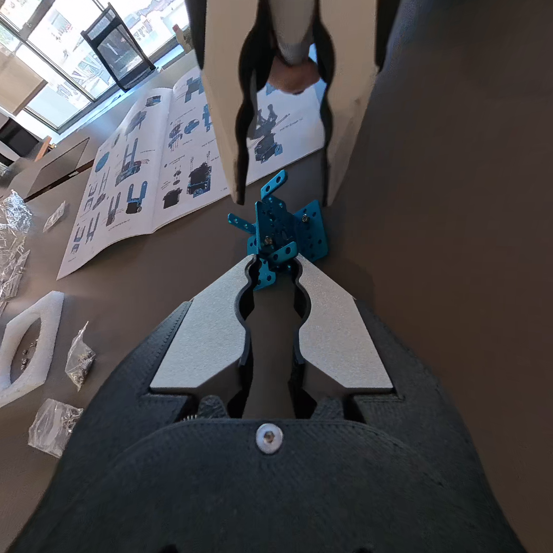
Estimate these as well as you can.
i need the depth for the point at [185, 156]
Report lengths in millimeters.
That's 282 mm.
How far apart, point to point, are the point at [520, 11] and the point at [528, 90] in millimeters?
Approximately 69 mm.
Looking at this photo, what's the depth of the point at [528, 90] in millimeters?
Around 131 mm.
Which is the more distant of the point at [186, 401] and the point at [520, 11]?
Looks like the point at [520, 11].
